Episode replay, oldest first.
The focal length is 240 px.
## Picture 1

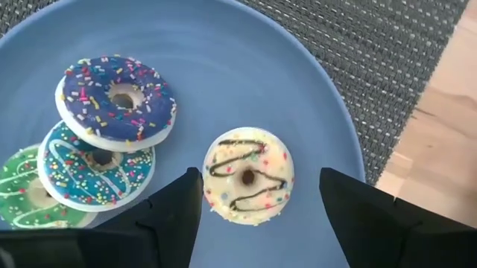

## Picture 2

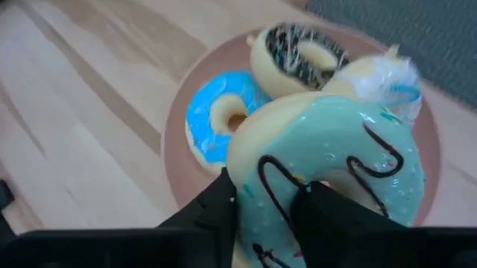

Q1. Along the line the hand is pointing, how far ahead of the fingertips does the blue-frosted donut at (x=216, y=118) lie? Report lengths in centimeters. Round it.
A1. 7

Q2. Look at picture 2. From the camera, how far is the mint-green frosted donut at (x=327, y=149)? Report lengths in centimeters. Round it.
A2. 8

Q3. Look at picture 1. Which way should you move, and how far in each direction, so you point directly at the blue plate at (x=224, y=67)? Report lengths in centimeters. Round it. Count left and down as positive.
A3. +2, -4

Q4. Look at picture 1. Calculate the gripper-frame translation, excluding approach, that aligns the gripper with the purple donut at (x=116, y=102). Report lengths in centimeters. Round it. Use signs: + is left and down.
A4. +7, -3

